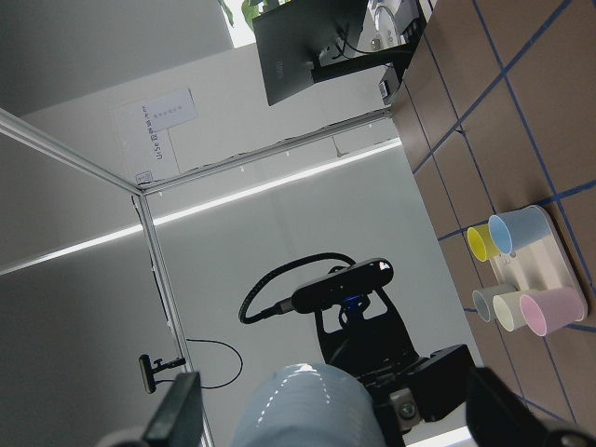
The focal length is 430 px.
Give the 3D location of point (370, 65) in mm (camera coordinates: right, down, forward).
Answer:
(206, -464, 1257)

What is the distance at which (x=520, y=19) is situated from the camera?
2.190ft

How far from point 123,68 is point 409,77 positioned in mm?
2269

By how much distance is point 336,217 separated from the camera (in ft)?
8.33

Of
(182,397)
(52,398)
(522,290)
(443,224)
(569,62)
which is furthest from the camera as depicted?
(52,398)

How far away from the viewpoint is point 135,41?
284.1 cm

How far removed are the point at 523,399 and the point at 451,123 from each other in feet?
2.48

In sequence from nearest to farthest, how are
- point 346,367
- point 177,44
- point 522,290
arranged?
point 346,367, point 522,290, point 177,44

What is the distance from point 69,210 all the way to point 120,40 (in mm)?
1173

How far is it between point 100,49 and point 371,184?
1982 mm

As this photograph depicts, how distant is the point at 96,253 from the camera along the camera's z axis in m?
2.58

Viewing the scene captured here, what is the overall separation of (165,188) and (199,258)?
1.09 meters

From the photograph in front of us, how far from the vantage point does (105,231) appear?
259.9 centimetres

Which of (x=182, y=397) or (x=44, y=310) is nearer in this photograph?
(x=182, y=397)

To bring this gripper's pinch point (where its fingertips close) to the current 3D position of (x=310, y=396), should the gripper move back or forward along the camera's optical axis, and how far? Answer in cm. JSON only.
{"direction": "forward", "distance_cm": 7.4}

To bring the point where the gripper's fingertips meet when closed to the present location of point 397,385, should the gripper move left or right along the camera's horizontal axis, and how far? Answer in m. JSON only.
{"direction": "right", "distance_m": 0.053}

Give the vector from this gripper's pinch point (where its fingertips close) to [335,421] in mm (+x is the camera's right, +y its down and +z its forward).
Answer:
(6, 39, 53)

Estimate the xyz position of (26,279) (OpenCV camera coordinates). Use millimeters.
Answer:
(-1633, 328, 2582)

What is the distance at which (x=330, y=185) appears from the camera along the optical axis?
2565 mm

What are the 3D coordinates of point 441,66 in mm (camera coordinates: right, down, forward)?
(320, -356, 970)

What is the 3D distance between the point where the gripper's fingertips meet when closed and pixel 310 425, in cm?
6.1

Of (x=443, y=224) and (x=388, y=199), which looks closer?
(x=443, y=224)

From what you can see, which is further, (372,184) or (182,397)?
(372,184)

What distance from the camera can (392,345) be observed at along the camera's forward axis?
338mm

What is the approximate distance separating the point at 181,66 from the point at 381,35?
1733 millimetres

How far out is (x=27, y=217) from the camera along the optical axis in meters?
2.63

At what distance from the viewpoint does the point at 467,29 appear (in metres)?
0.82
